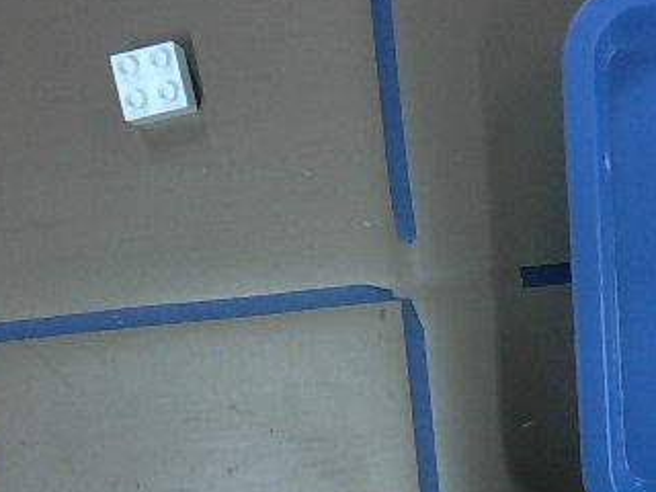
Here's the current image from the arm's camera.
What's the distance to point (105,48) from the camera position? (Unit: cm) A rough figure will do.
49 cm, roughly.
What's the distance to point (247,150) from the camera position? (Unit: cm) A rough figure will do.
48 cm, roughly.
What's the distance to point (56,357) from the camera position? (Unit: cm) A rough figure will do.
50 cm, roughly.
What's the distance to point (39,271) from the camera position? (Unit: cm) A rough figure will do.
50 cm, roughly.
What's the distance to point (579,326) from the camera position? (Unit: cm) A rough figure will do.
41 cm, roughly.
